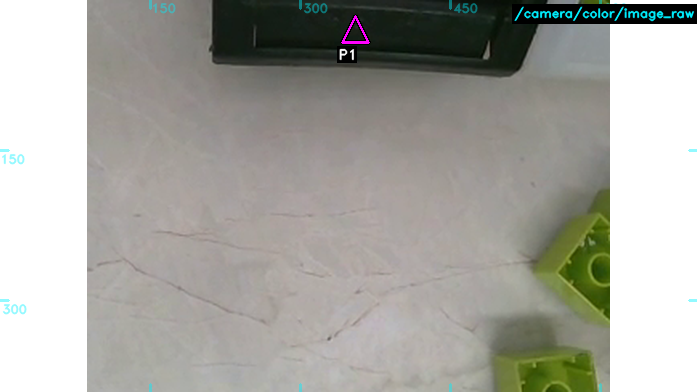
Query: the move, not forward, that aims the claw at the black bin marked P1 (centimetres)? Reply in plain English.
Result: Adjust 2.0 cm right and 0.7 cm up.
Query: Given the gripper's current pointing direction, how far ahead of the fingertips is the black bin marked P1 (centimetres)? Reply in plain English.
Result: 15.8 cm more.
